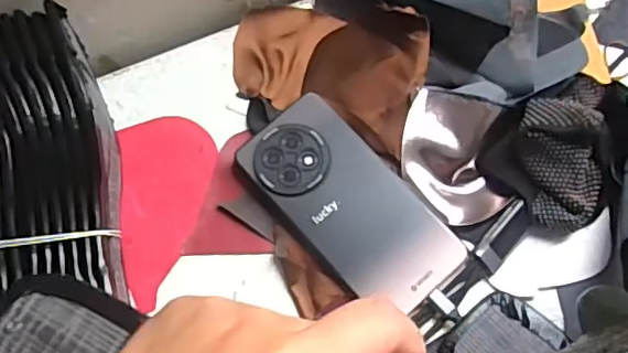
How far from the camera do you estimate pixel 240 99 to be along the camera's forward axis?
0.477 meters

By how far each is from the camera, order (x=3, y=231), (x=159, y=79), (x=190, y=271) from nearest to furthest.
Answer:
(x=3, y=231) → (x=190, y=271) → (x=159, y=79)

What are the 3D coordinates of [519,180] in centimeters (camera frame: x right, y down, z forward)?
(14.2, 0.3, 42.9)

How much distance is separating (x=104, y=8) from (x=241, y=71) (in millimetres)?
113

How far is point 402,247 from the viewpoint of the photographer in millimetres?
422

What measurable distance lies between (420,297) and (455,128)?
0.397 ft

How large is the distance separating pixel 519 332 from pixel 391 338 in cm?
19.0

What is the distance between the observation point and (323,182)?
43.2 cm

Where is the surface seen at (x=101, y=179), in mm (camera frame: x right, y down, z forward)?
(-134, 2, 394)

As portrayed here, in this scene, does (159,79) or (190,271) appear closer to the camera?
(190,271)

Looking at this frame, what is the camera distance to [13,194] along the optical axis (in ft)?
1.235

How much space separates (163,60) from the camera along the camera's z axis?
1.618 ft

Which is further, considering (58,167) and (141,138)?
(141,138)

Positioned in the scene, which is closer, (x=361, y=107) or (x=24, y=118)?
(x=24, y=118)

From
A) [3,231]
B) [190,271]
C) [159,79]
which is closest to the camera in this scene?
[3,231]

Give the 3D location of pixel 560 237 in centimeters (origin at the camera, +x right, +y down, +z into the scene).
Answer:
(16.9, 4.2, 42.7)

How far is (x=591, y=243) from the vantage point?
17.05 inches

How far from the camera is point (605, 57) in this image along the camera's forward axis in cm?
47.2

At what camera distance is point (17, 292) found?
0.292 metres

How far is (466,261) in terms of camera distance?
42.2 cm

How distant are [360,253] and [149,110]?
194 millimetres

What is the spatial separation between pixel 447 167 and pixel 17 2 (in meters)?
0.316

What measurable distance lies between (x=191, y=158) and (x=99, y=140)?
8.0 centimetres
